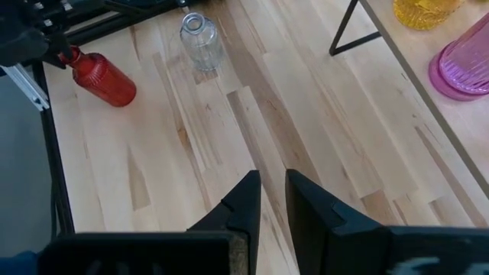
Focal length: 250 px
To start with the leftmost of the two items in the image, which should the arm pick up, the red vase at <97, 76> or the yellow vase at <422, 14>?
the red vase
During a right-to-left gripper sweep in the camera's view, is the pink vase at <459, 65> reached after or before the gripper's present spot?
before
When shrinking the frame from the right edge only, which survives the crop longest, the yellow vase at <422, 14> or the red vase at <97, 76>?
the red vase
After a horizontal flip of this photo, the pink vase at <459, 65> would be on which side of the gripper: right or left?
left
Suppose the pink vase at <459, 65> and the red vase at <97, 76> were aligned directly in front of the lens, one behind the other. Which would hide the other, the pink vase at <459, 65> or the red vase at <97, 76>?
the pink vase
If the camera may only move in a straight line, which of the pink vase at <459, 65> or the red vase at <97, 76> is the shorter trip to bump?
the pink vase
